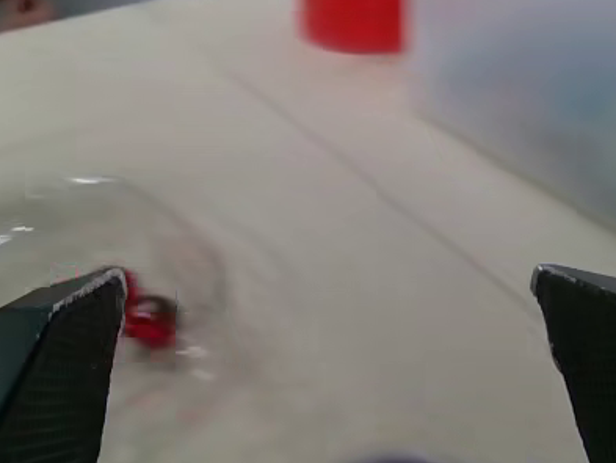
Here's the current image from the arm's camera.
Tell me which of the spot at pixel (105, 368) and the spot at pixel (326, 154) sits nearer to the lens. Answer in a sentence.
Checking the spot at pixel (105, 368) against the spot at pixel (326, 154), the one with less depth is the spot at pixel (105, 368).
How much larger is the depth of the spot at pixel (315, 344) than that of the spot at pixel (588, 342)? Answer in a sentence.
The difference in camera distance, the spot at pixel (315, 344) minus the spot at pixel (588, 342), is 10.1 in.
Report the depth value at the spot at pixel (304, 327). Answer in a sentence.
The scene depth at the spot at pixel (304, 327) is 14.0 in.
